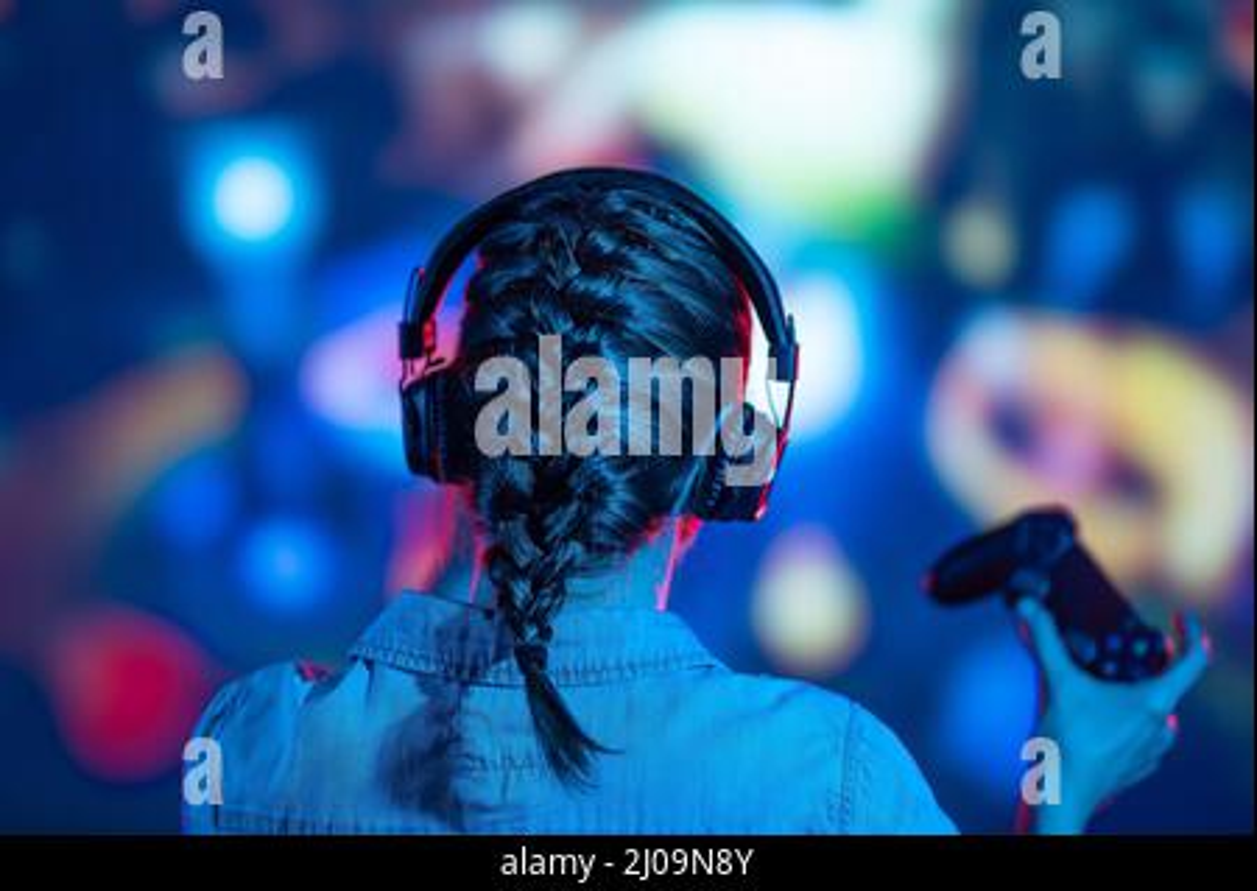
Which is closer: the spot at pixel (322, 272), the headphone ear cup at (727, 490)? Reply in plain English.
The nearer to the camera, of the spot at pixel (322, 272) and the headphone ear cup at (727, 490), is the headphone ear cup at (727, 490).
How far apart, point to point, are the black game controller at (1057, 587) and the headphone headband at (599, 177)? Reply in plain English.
The segment joining the black game controller at (1057, 587) and the headphone headband at (599, 177) has a length of 0.383m.
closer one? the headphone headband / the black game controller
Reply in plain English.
Comparing how far the headphone headband and the black game controller are from the camera, the nearer is the headphone headband.
